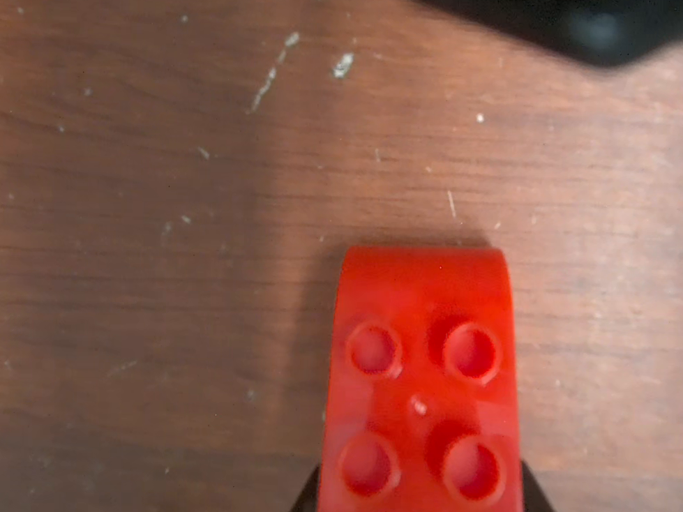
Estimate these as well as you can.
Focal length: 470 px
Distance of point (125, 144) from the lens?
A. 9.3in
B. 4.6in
B.
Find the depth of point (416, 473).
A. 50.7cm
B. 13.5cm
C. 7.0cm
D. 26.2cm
C.
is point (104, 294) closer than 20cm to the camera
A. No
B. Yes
B.
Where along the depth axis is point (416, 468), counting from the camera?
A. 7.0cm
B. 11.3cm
A.
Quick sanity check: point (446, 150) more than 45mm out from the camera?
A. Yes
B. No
A.
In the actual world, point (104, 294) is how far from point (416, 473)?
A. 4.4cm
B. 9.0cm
B.
